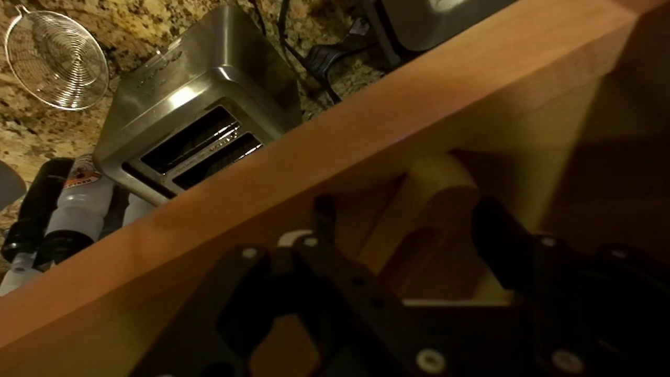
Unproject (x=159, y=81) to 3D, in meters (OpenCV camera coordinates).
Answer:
(-0.237, -0.144, 0.514)

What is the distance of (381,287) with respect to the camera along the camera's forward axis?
0.094 metres

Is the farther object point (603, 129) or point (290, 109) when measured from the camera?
point (290, 109)

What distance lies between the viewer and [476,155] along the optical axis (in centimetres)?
16.1

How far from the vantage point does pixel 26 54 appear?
58.6 centimetres

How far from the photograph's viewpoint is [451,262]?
186mm

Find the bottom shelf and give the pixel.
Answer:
[250,194]

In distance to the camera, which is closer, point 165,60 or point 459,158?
point 459,158

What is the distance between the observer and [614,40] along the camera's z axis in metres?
0.129

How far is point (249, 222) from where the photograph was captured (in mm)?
164

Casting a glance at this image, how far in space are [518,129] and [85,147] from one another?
79.1cm

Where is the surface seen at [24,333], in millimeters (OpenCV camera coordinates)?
(-159, 74, 196)

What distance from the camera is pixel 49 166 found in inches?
28.07

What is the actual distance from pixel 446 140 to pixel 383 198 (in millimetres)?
37

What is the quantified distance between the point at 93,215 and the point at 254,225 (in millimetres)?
598

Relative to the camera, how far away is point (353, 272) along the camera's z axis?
0.100 m

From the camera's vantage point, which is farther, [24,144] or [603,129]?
[24,144]

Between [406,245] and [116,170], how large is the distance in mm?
486
